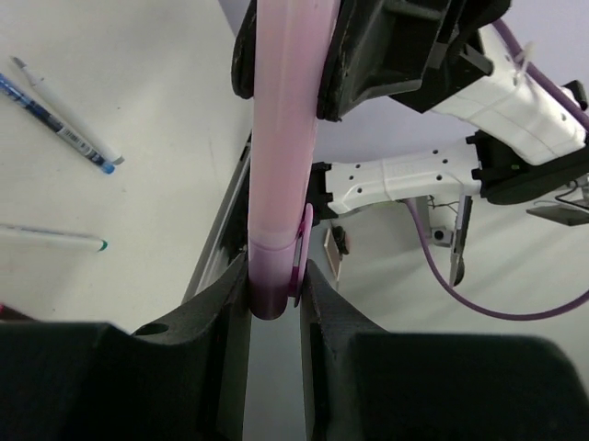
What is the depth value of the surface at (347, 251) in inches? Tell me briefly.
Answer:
It's about 45.2 inches away.
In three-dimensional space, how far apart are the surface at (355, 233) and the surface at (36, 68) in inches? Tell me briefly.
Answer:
Approximately 40.6 inches.
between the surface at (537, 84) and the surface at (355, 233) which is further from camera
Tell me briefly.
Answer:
The surface at (355, 233), by depth.
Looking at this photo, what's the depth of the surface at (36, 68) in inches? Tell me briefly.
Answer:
I'd estimate 11.3 inches.
